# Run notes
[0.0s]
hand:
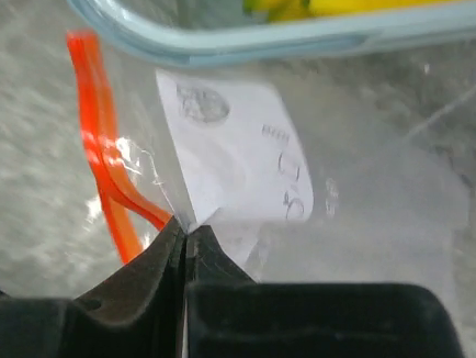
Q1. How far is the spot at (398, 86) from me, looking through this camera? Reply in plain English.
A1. The camera's distance to the spot at (398, 86) comes out to 33.6 centimetres.

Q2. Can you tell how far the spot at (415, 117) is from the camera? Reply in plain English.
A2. The spot at (415, 117) appears at a camera distance of 33.9 centimetres.

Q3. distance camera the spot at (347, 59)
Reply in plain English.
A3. As far as I can tell, the spot at (347, 59) is 33.5 centimetres from the camera.

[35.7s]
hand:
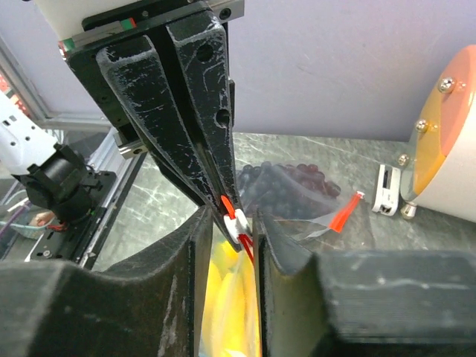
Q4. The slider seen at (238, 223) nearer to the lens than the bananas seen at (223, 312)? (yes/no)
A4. Yes

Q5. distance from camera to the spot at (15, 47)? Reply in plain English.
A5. The z-distance from the camera to the spot at (15, 47) is 63.3 centimetres.

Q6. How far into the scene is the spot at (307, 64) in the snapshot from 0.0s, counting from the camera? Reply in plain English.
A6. The camera sees the spot at (307, 64) in the snapshot from 0.0s at a depth of 33.7 centimetres.

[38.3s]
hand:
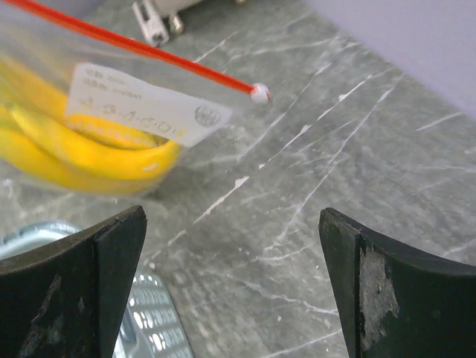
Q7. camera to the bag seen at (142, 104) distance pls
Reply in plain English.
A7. The range from the camera to the bag seen at (142, 104) is 25.2 centimetres.

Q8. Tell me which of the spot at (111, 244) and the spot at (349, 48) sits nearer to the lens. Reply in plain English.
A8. Out of the spot at (111, 244) and the spot at (349, 48), closest to the camera is the spot at (111, 244).

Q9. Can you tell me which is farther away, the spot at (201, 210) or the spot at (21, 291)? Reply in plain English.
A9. Of the two, the spot at (201, 210) and the spot at (21, 291), the farther is the spot at (201, 210).

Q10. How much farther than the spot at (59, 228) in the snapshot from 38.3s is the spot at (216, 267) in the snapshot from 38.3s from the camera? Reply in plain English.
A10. Along the optical axis, the spot at (216, 267) in the snapshot from 38.3s lies beyond the spot at (59, 228) in the snapshot from 38.3s by 13.5 centimetres.

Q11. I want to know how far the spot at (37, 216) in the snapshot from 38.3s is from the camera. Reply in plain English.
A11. From where the picture was taken, the spot at (37, 216) in the snapshot from 38.3s is about 45.0 centimetres away.

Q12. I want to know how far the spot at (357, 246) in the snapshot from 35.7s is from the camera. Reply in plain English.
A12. In camera coordinates, the spot at (357, 246) in the snapshot from 35.7s has a depth of 47.7 centimetres.

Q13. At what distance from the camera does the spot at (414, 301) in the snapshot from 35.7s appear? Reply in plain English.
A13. In camera coordinates, the spot at (414, 301) in the snapshot from 35.7s has a depth of 3.1 centimetres.

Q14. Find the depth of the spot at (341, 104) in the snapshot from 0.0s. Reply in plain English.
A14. The z-distance from the camera to the spot at (341, 104) in the snapshot from 0.0s is 33.9 centimetres.

